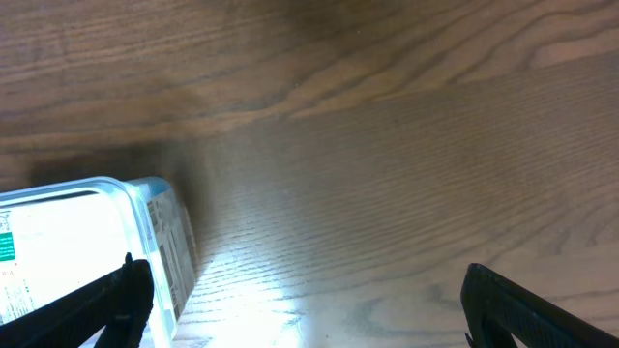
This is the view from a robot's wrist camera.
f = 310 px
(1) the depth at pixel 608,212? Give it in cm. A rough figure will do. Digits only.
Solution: 30
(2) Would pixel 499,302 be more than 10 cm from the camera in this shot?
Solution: no
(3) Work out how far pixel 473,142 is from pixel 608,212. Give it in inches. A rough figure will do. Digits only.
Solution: 6
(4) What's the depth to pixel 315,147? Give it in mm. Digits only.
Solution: 277
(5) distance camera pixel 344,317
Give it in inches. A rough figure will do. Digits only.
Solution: 12
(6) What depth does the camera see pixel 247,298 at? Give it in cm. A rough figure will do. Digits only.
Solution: 29
